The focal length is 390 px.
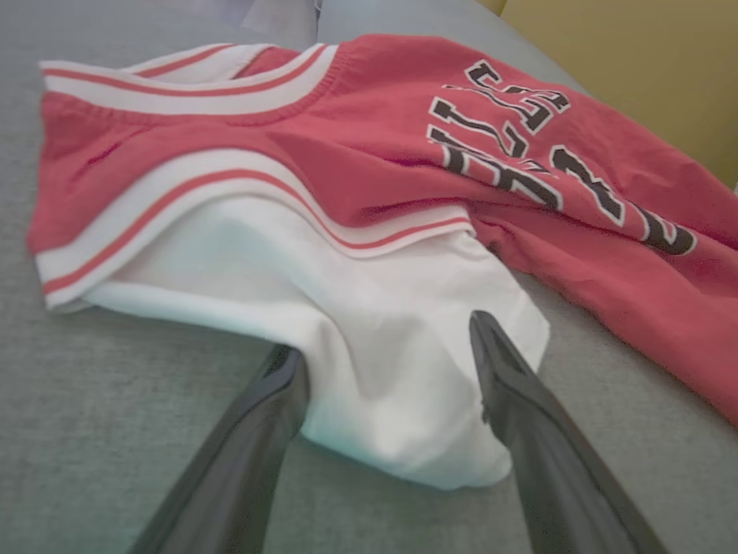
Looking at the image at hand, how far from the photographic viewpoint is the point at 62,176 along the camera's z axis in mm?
120

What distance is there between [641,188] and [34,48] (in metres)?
0.347

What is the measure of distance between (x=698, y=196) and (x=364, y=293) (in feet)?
0.894

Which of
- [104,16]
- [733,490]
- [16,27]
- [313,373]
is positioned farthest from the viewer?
[104,16]

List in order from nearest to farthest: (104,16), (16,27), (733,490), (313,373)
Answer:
(313,373), (733,490), (16,27), (104,16)

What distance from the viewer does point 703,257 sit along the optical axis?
0.196 metres

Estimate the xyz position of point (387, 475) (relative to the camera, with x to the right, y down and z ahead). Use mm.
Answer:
(5, 53, 100)

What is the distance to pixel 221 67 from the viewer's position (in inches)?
6.86

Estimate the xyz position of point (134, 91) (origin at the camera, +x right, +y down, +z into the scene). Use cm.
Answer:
(-8.5, -6.7, 14.4)

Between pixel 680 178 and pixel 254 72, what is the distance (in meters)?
0.273

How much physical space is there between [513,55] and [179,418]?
2.610 feet

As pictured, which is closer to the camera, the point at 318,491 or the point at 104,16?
the point at 318,491

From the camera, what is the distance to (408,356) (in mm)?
105

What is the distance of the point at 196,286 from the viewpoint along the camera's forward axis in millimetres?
103

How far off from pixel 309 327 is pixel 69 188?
0.087m

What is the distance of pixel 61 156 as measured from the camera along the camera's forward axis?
0.411 feet

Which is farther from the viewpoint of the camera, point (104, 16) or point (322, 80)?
point (104, 16)

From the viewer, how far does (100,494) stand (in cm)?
7.9

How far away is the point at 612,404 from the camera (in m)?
0.138

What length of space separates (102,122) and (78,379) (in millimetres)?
87

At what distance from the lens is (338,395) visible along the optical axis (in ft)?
0.307

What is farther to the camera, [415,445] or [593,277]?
[593,277]

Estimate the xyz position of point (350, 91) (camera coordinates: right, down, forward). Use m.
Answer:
(-0.008, -0.086, 0.183)
